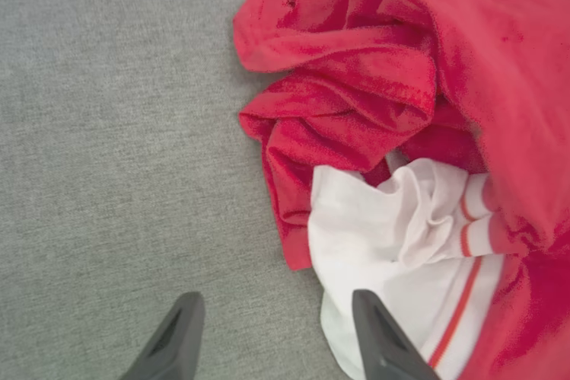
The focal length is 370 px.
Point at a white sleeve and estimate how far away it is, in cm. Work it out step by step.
Pixel: (377, 234)
Edge pixels: (324, 292), (502, 264)
Size in the image = √((502 - 324)² + (292 - 264)²) = 180 px
Real size ≈ 8.0 cm
Depth = focal length × real size / size in the image = 370 × 8.0 / 180 = 16.4 cm
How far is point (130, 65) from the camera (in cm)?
18.4
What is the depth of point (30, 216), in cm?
16.1
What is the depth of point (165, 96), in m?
0.18
